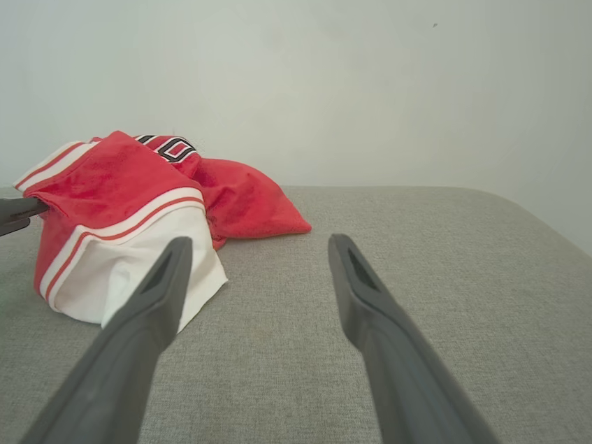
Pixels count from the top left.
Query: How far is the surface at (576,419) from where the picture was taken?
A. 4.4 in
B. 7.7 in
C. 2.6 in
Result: B
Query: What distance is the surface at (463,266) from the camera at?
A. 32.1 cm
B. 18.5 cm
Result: A
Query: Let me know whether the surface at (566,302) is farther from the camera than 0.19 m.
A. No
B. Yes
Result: B
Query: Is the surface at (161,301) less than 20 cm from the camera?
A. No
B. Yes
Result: B
